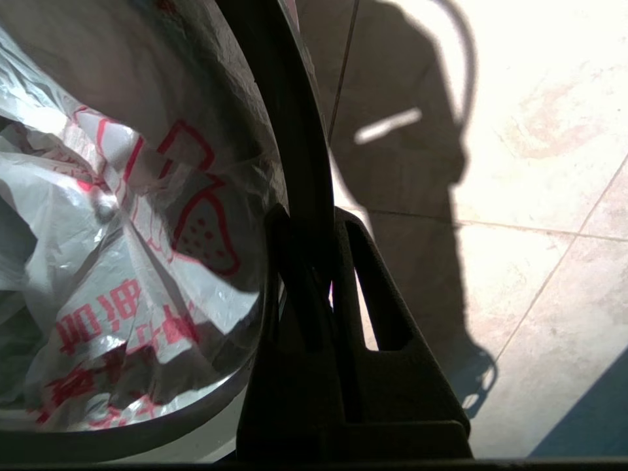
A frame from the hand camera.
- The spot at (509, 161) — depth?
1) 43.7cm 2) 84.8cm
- 1
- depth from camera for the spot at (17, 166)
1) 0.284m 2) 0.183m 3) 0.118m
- 2
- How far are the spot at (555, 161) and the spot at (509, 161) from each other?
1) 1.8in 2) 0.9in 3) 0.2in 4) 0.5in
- 1
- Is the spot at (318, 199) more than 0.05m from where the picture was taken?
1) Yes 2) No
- 1
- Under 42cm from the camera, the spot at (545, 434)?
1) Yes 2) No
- 2
